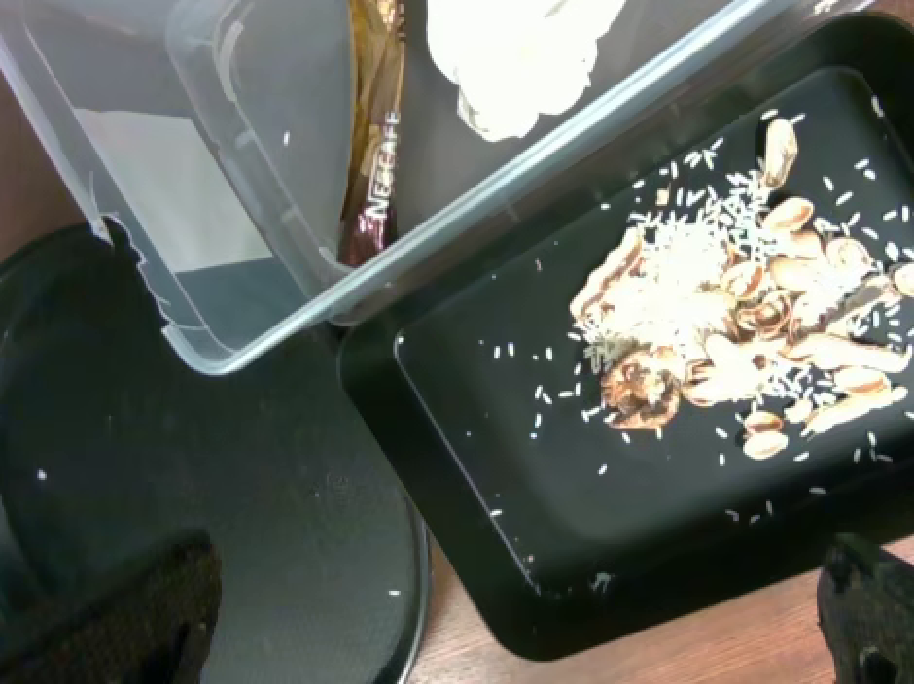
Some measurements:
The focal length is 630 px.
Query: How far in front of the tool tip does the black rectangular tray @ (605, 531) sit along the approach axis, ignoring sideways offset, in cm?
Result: 18.1 cm.
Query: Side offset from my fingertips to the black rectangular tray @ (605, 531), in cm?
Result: 4.5 cm right.
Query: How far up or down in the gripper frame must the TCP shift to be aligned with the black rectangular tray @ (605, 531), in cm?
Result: 15.6 cm down.
